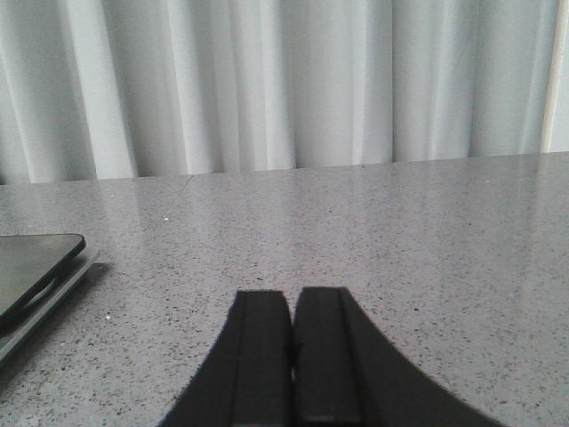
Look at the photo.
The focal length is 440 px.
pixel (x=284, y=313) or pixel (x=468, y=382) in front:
pixel (x=284, y=313)
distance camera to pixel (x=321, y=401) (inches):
2.8
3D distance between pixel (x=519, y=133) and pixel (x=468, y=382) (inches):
23.0
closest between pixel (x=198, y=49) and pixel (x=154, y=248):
pixel (x=154, y=248)
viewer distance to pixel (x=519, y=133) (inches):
28.2
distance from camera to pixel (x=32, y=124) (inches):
27.3
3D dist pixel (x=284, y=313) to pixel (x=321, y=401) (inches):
1.0
